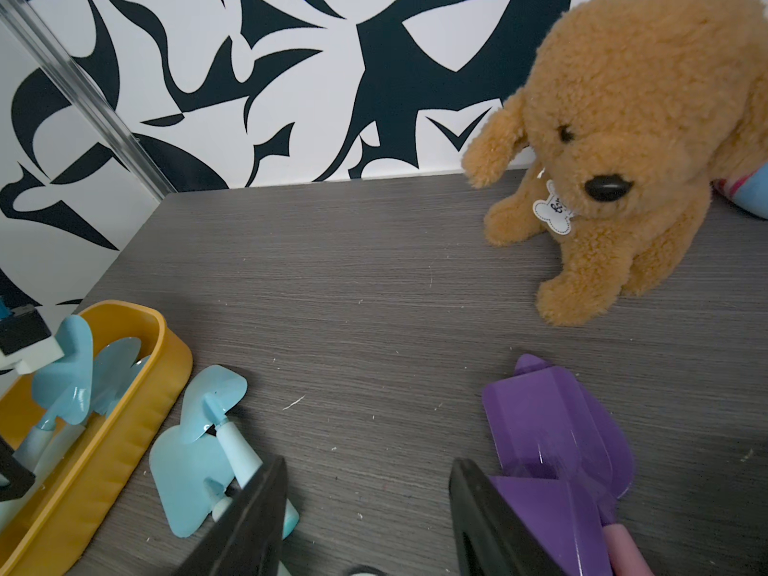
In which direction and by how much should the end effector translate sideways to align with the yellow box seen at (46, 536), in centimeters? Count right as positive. -25.5
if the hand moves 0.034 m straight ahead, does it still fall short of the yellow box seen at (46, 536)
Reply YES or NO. YES
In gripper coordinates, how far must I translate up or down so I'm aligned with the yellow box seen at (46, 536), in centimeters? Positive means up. -18.4
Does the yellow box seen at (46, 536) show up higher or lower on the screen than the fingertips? lower
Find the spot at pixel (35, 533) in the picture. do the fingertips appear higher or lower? higher
